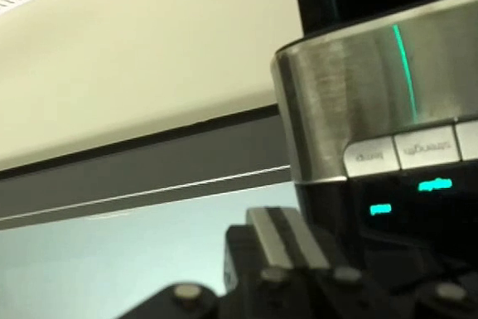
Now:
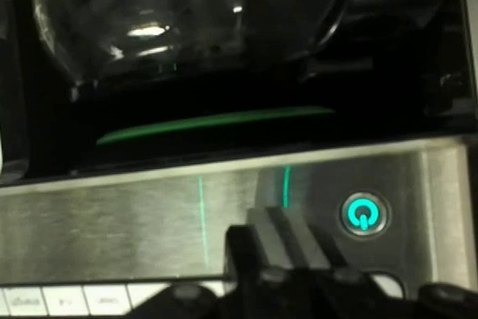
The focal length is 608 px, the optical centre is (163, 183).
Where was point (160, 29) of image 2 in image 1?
out of view
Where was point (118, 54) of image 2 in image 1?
out of view
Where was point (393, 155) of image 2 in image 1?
out of view
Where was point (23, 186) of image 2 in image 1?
[409, 10]
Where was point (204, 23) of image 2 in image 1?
out of view
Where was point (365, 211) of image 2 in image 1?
out of view
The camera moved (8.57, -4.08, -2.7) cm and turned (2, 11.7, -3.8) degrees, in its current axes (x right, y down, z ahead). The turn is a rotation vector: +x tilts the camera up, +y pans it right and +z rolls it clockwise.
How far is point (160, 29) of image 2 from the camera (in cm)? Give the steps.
Same point in image 1: out of view, so can't triangulate
Estimated depth ≈ 22.1 cm
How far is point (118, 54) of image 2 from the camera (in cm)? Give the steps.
Same point in image 1: out of view, so can't triangulate
Estimated depth ≈ 23.0 cm
